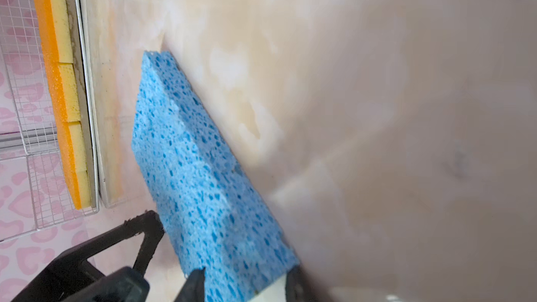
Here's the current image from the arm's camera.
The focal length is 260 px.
Question: what's the side-to-side gap from the fingers to the blue sponge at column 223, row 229
Answer: left by 0.8 centimeters

Question: Forward gap along the gripper's pointing direction between gripper tips and the blue sponge?
Answer: ~1.6 centimeters

